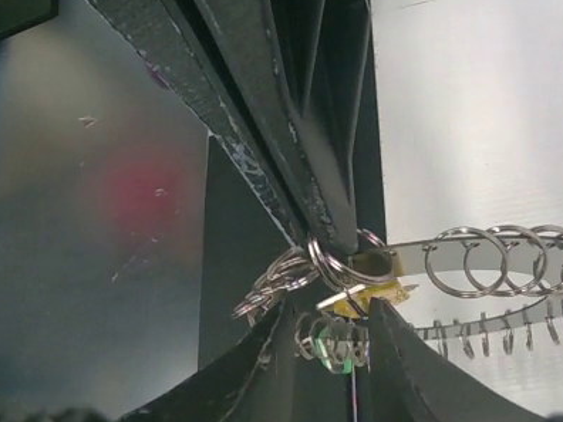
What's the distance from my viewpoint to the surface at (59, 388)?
That's 510 mm.
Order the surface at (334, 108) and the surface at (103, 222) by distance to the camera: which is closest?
The surface at (334, 108) is closer to the camera.
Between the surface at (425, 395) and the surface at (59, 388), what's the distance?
501 mm or so.
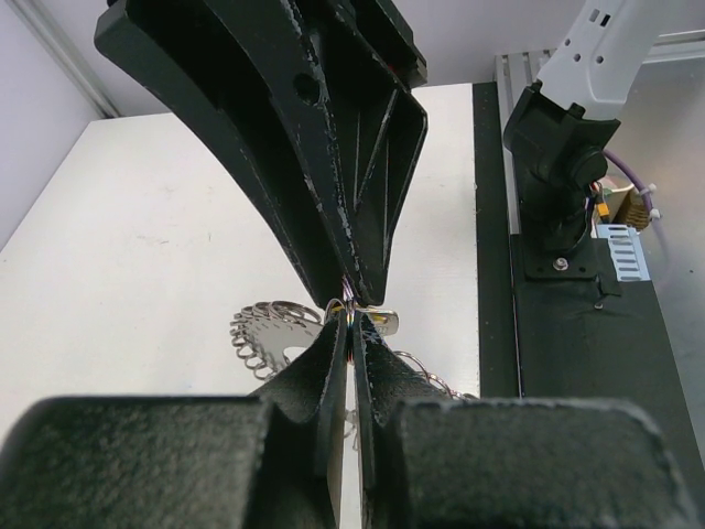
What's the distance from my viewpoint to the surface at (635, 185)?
That's 485 mm.
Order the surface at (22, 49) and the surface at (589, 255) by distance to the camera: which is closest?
The surface at (589, 255) is closer to the camera.
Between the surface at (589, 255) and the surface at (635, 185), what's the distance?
114 mm or so.
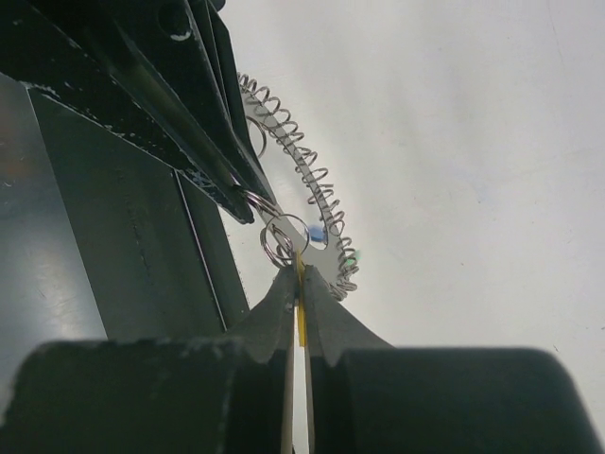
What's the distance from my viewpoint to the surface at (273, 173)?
That's 430 mm.
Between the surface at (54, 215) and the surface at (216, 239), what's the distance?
184 mm or so.
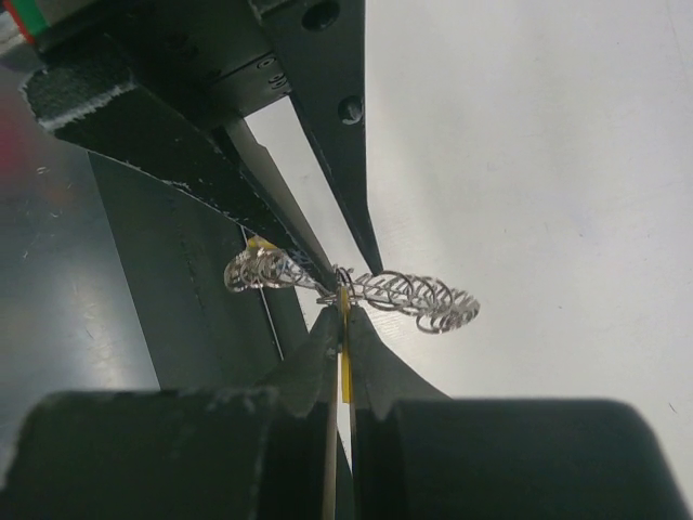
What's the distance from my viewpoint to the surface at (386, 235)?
That's 438 mm.
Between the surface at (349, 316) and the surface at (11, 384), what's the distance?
487 mm or so.
